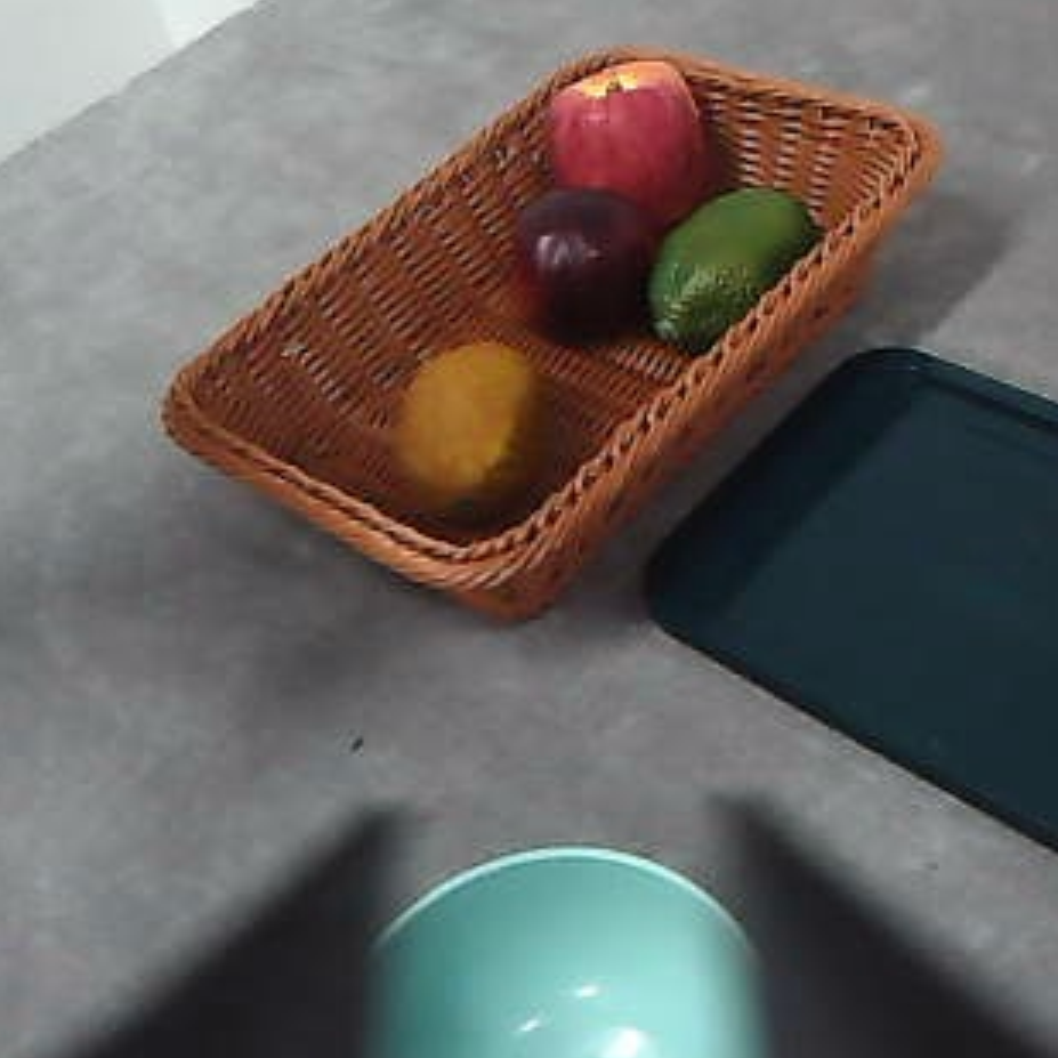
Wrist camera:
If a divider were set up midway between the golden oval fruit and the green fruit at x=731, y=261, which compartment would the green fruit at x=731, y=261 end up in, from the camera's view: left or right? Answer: Right.
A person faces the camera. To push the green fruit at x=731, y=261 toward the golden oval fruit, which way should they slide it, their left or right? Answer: Right.
